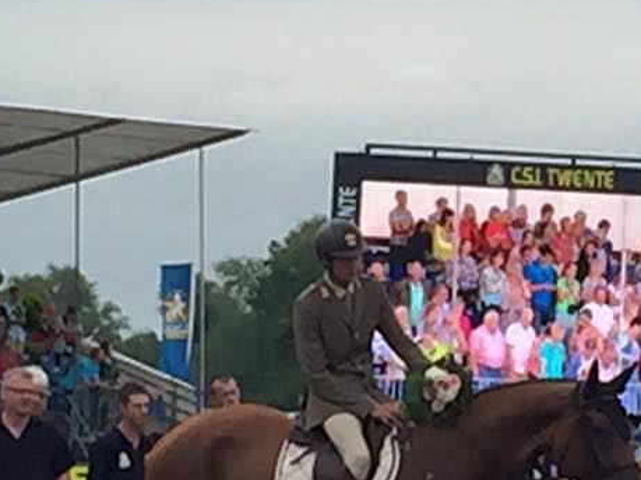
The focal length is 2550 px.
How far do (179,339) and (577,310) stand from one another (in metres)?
13.7

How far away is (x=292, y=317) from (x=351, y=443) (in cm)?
80

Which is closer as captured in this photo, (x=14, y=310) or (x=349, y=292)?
(x=349, y=292)

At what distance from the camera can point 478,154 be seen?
3738cm

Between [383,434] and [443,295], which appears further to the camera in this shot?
[443,295]

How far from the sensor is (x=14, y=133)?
36.1 meters

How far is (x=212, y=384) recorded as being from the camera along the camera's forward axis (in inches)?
789

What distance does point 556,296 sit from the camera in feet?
122

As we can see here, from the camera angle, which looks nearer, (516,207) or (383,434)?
(383,434)

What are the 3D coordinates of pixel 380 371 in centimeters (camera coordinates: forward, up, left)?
(3495, -181, -82)

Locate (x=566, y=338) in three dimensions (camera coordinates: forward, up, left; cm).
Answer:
(3704, -143, -358)

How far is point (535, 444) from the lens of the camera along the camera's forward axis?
14.0m

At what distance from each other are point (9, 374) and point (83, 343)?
23.1 metres

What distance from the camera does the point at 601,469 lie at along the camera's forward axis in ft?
45.0

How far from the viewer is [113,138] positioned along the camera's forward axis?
3697cm

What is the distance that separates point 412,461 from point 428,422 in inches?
9.5

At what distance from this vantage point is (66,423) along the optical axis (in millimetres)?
38192

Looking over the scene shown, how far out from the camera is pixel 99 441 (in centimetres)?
1949

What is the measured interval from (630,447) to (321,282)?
1.96 m

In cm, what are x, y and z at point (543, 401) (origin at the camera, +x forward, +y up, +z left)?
(1404, -89, -123)

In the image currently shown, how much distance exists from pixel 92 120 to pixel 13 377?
16.0m
